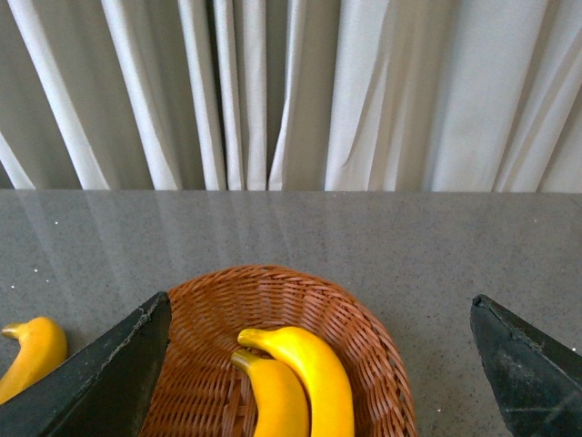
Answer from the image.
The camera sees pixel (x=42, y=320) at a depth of 0.372 meters.
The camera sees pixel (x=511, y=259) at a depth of 0.478 meters.
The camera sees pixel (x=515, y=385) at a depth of 0.082 meters.
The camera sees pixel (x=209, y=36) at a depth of 0.526 meters.
